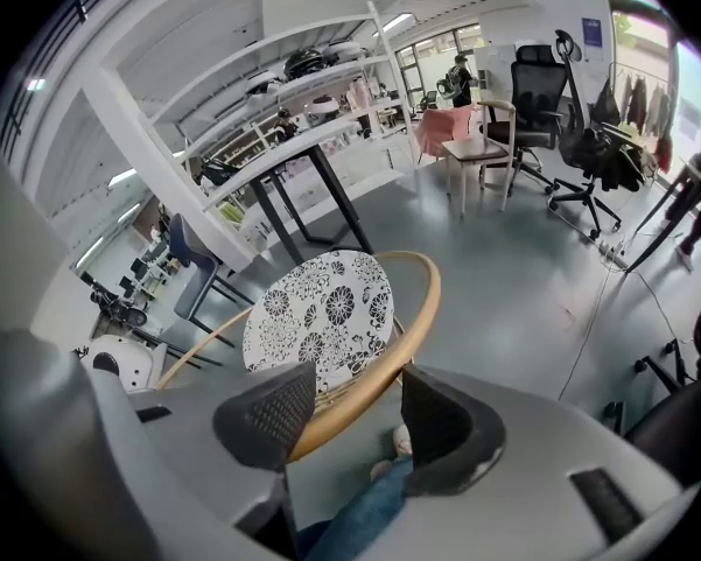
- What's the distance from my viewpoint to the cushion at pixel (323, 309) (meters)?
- 0.41 meters
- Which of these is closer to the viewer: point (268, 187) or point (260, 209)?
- point (260, 209)
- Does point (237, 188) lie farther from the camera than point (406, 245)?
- no
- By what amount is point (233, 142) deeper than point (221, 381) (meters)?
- 3.11 meters
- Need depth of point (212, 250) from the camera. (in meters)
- 1.38 meters
